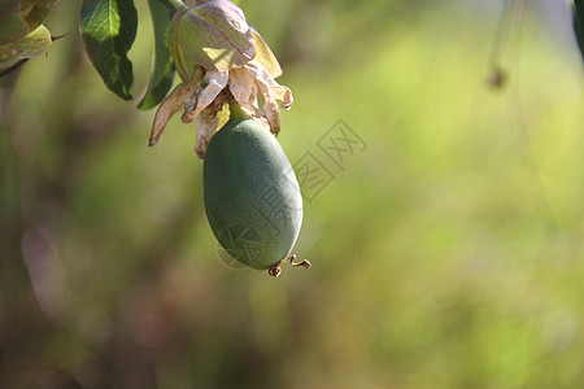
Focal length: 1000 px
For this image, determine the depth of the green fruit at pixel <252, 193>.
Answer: 30.5 cm.
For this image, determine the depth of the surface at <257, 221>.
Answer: 30.2 cm.
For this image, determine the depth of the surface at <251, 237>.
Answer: 30.4 cm.
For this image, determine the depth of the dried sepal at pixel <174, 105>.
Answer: 32.2 cm.
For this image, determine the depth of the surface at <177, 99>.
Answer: 32.1 cm.
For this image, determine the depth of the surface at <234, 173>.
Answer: 30.7 cm.
